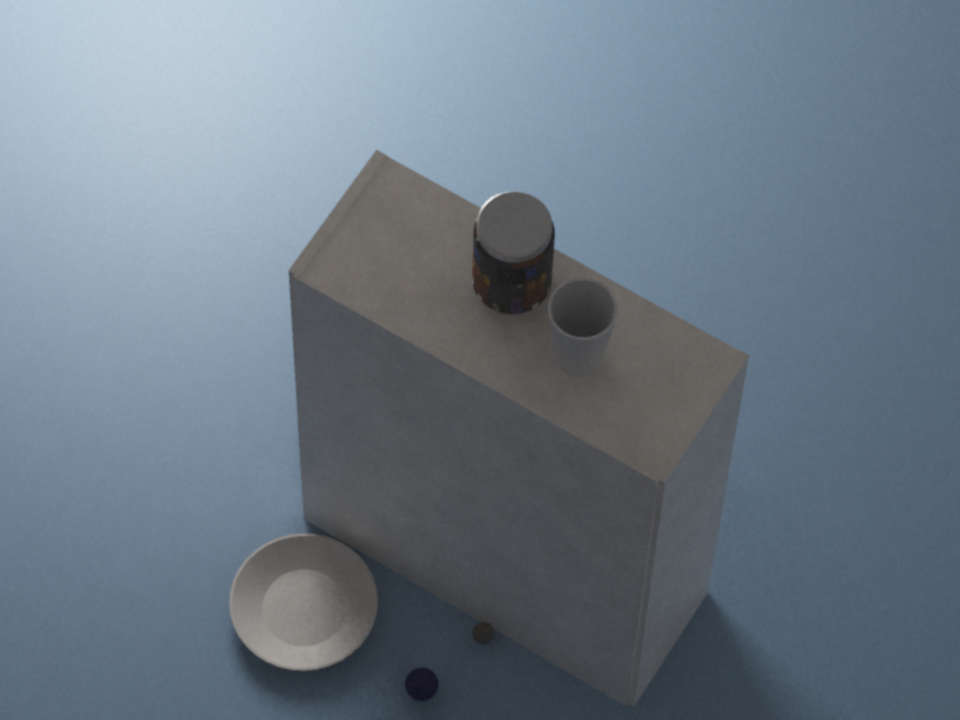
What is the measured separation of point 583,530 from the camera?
4.259 meters

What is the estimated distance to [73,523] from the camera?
15.452 feet

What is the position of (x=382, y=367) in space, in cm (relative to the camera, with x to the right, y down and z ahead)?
(-10.5, 0.8, 420.7)

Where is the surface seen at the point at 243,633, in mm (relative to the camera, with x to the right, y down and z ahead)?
(-280, 323, 4627)

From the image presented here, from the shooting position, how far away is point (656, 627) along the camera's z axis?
4469 millimetres

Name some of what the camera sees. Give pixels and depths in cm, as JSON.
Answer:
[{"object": "ball", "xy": [421, 684], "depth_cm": 458.4}]

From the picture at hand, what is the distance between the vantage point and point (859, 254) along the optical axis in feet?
16.039

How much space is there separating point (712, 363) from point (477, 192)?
0.876m

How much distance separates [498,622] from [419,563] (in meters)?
0.117

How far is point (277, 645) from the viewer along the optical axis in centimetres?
463.5

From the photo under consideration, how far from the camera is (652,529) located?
4160 mm

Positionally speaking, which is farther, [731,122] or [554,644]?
[731,122]

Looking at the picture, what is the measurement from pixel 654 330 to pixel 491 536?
41.6cm

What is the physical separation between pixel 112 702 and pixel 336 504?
35.2cm

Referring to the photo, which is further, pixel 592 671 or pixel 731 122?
pixel 731 122

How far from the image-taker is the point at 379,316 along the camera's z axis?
4125 millimetres

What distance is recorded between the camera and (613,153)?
4947 millimetres
